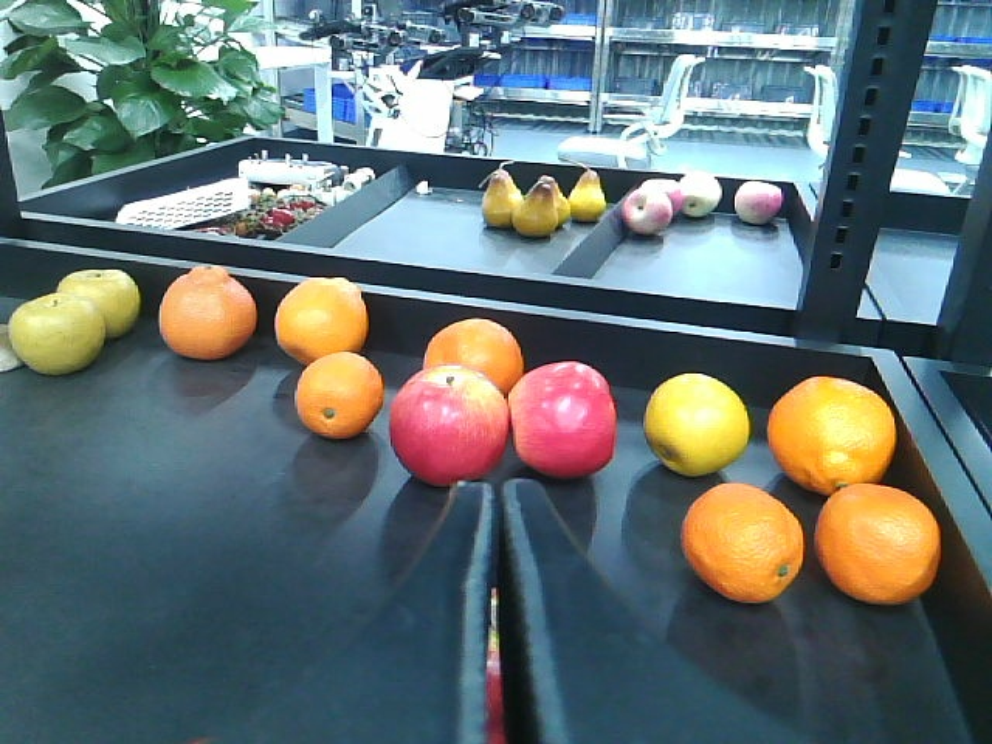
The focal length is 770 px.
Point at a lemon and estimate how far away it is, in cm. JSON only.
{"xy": [698, 425], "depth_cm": 60.7}
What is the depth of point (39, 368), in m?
0.74
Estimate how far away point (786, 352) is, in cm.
74.3
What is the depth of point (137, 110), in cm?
212.6
